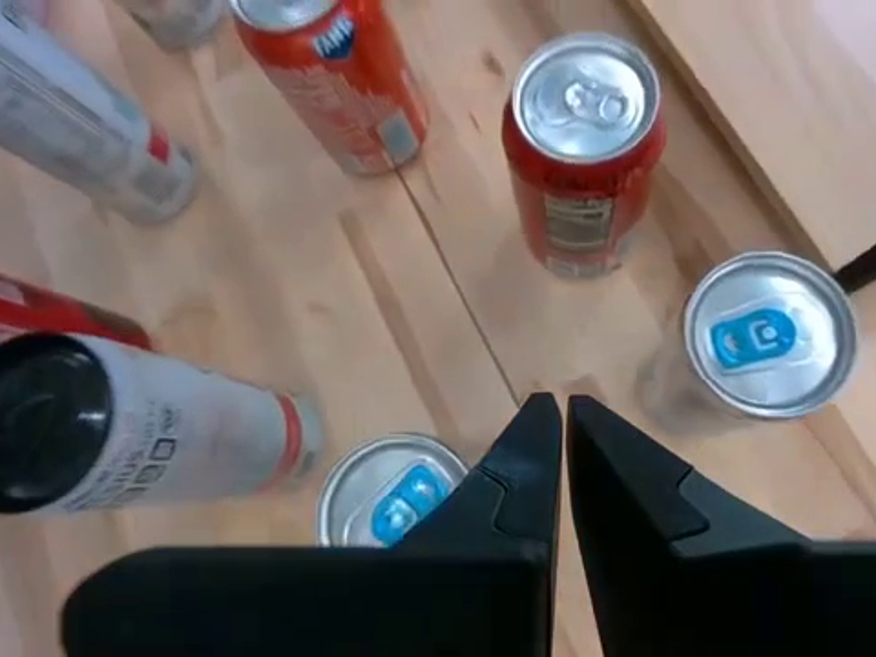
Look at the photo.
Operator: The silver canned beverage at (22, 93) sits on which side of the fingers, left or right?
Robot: Left, I think.
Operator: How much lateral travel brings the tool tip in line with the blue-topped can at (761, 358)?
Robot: Maybe 0.063 m right.
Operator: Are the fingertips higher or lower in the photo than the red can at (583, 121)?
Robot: The fingertips are lower in the photo.
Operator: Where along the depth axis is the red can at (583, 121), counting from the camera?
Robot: Looks like 0.215 m.
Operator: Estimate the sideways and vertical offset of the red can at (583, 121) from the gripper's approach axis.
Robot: You'd move 0.013 m right and 0.049 m up.
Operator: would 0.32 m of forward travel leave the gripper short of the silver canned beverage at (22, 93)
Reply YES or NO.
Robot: NO.
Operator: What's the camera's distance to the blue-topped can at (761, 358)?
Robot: Close to 0.178 m.
